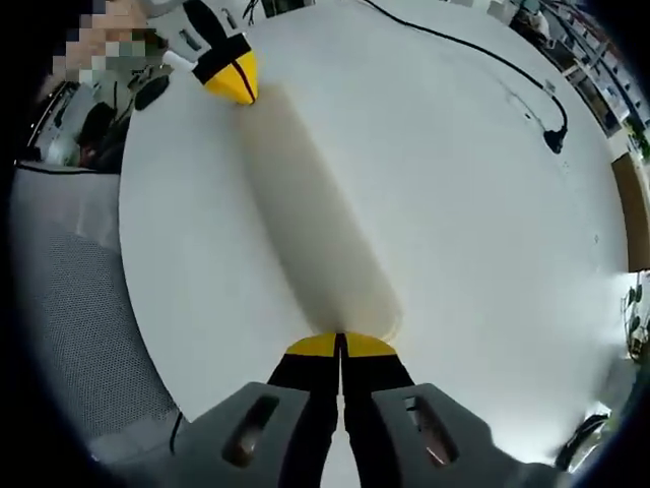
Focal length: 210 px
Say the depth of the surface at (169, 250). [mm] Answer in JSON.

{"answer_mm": 171}

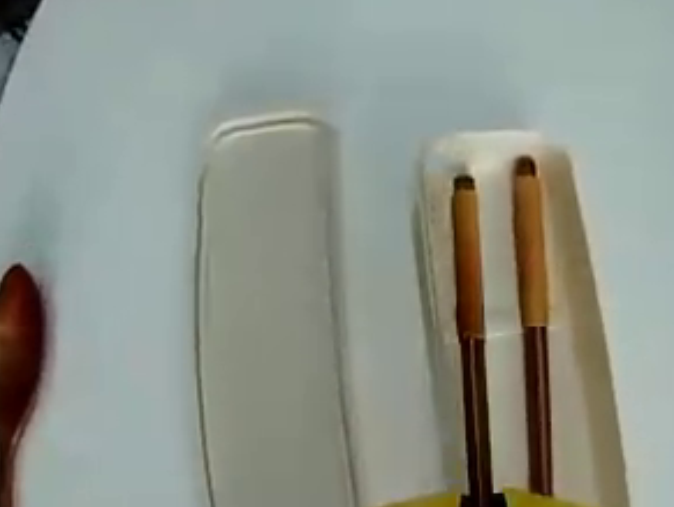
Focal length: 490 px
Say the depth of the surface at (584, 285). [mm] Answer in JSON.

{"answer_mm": 140}

